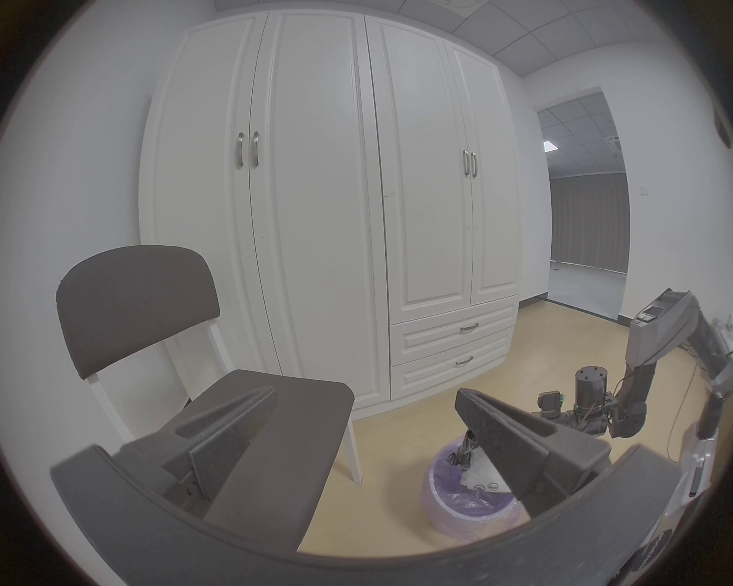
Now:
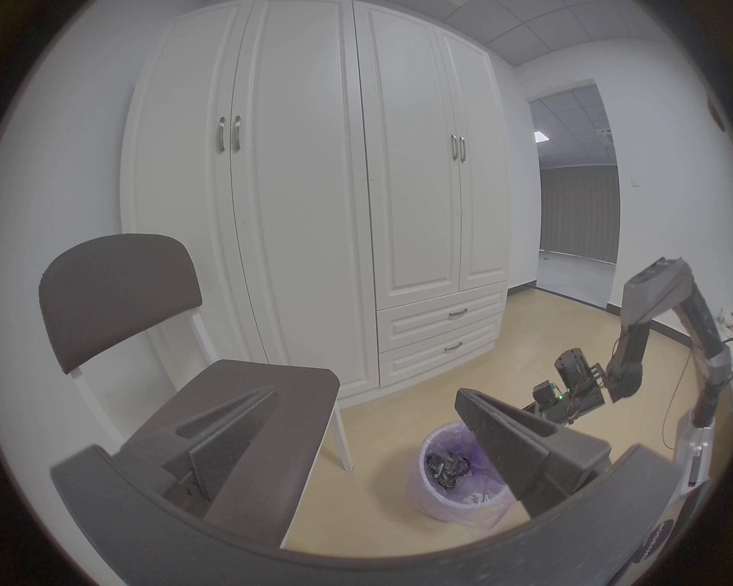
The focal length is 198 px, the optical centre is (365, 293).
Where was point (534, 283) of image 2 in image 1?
[545, 295]
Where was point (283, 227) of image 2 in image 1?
[300, 243]
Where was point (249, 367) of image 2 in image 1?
[264, 378]
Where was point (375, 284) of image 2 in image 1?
[389, 298]
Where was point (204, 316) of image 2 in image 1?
[221, 327]
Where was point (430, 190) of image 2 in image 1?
[443, 206]
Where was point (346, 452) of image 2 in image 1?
[357, 464]
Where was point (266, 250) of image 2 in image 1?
[283, 265]
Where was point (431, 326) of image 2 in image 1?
[443, 340]
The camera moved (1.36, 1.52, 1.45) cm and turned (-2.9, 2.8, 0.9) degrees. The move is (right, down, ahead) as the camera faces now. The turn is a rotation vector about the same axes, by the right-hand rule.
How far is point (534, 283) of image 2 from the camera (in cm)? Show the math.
In image 1: (545, 295)
Lens distortion: too large to triangulate
Depth by eye ≈ 207.6 cm
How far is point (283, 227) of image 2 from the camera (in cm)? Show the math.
In image 1: (300, 243)
Lens distortion: small
Without the rotation = (300, 243) rotated by (2.9, -2.8, -0.9) degrees = (287, 232)
Shift in y = 232 - 227 = 5 px, too small to triangulate
Depth by eye ≈ 52.4 cm
